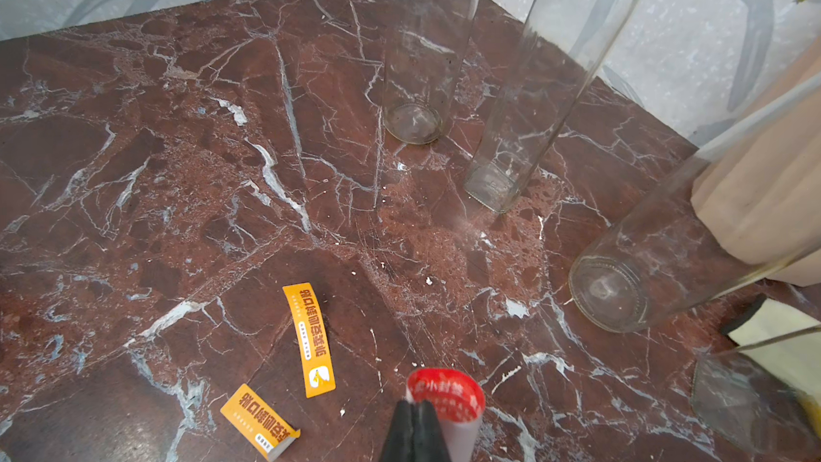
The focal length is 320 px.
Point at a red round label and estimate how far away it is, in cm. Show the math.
Location: (446, 388)
Edges: (407, 383), (485, 403)
Span in the image = sqrt((485 - 407)^2 + (403 - 383)^2) = 81 px
True span ≈ 2.6 cm
Distance = focal length * true span / span in the image = 320 * 2.6 / 81 = 10.3 cm
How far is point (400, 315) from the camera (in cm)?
26.3
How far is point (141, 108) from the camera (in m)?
0.335
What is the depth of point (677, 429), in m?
0.249
